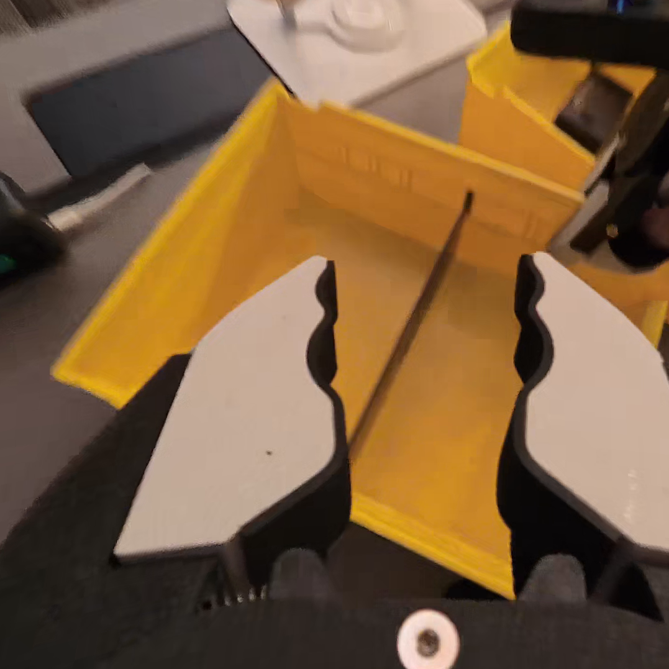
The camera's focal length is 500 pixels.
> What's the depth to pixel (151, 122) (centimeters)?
around 44.9 cm
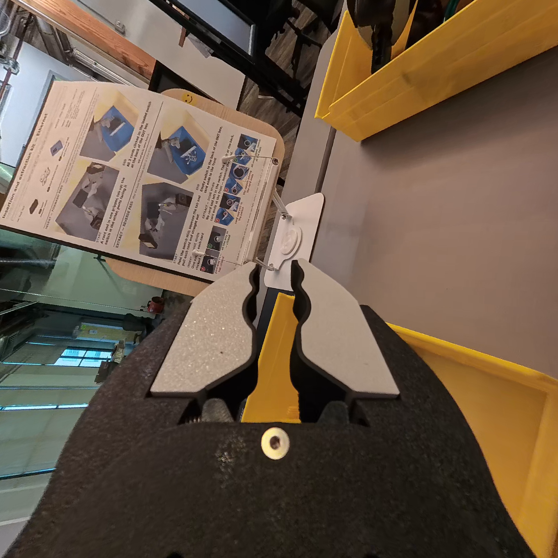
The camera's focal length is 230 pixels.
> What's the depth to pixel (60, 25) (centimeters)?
around 198.8 cm
